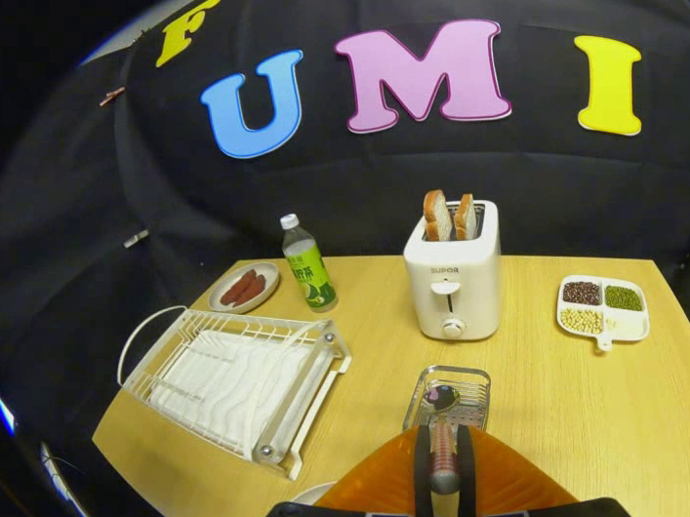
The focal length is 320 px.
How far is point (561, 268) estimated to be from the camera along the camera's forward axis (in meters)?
0.488

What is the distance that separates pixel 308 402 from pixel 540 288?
42.4cm

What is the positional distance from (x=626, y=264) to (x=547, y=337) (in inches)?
11.26

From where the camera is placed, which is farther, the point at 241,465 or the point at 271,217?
the point at 271,217

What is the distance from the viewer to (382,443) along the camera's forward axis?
12.60 inches

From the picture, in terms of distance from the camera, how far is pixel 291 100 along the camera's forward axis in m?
0.665

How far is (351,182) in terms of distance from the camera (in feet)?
2.402

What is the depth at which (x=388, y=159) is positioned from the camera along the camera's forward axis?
0.672 m

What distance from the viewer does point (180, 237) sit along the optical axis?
104.6cm

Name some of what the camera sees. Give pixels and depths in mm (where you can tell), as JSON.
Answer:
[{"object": "dish rack", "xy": [238, 381], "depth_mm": 479}, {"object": "toaster", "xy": [453, 274], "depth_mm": 367}, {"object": "plate", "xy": [313, 494]}, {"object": "basket", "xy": [449, 396]}]

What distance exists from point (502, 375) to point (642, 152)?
0.643 m

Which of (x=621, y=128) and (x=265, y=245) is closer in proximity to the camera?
(x=621, y=128)

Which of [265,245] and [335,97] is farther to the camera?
[265,245]

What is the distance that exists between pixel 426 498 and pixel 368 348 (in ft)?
1.364

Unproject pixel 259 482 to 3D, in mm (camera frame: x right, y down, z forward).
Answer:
(-148, 320, 315)

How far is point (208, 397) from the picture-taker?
46.9 centimetres

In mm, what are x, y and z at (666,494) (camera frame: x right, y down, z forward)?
(297, 272, 98)

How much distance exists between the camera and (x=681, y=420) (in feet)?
0.522
